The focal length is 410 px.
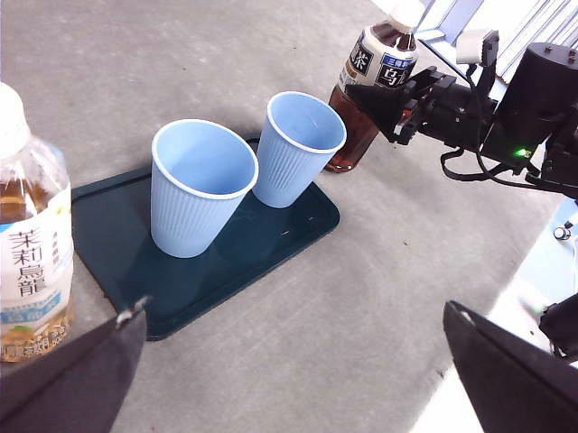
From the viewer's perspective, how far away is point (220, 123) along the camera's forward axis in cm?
51.9

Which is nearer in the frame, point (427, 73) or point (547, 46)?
point (547, 46)

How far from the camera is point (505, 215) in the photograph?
2.141 ft

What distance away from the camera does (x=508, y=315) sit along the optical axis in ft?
1.689

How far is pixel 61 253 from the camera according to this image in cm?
22.1

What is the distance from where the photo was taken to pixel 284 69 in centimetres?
65.0

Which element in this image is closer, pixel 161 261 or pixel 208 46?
pixel 161 261

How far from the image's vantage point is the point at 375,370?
396 mm

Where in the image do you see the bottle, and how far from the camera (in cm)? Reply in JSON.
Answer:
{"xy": [365, 77], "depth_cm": 43.8}

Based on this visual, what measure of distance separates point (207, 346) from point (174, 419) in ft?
0.195

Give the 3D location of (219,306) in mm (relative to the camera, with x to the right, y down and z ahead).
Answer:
(-70, 81, 373)

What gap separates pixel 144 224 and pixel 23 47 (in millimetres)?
270

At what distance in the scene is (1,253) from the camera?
0.613ft

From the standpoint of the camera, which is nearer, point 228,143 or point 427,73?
point 228,143

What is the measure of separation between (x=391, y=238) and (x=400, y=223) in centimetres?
3.6

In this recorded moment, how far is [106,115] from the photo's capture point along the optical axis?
454 mm

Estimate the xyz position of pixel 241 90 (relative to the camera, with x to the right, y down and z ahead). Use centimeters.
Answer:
(-7.6, -17.8, 57.5)

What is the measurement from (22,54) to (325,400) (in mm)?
486
